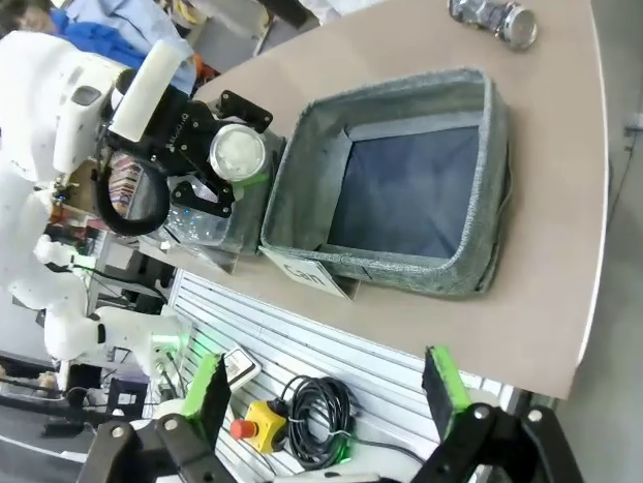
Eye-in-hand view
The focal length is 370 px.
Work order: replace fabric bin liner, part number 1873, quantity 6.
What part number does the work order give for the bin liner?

The part number is 1873.

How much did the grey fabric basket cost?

Can't tell from the photo.

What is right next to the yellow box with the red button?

A coiled black cable.

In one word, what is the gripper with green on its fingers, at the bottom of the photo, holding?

Nothing

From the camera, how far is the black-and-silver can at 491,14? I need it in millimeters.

I'd estimate 376 mm.

